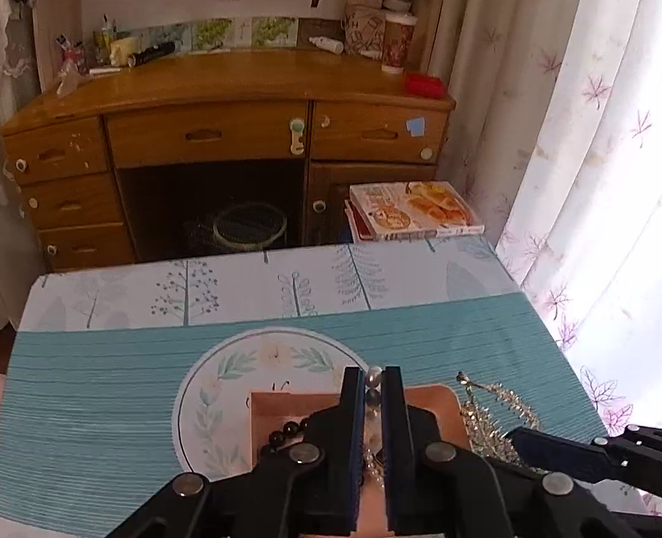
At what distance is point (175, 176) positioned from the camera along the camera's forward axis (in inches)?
41.93

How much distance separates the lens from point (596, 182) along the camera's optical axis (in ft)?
1.48

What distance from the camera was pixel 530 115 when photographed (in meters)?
0.65

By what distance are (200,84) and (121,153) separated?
25.1 cm

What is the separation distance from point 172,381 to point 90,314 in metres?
0.15

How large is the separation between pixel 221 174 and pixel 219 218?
0.524 feet

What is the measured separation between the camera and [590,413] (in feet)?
1.08

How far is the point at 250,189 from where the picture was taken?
111.9cm

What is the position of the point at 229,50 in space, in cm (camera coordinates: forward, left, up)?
(107.3, 35.2, 71.1)

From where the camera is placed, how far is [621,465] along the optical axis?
106 millimetres

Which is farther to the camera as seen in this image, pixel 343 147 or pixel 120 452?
pixel 343 147

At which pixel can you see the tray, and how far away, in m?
(266, 405), 0.306 m

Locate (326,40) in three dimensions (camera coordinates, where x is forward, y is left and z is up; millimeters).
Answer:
(1079, 34, 740)

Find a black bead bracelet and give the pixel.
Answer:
[285,433]

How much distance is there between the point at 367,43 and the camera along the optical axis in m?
1.05

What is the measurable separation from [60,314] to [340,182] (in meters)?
0.72

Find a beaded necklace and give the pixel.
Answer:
(492,411)

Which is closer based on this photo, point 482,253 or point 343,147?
point 482,253

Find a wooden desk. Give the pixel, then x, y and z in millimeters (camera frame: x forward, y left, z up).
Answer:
(223, 132), at (811, 251, 309)

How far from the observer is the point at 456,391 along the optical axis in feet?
1.16

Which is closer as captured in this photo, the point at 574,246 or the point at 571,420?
the point at 571,420

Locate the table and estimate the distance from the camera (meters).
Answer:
(93, 380), 0.332 meters
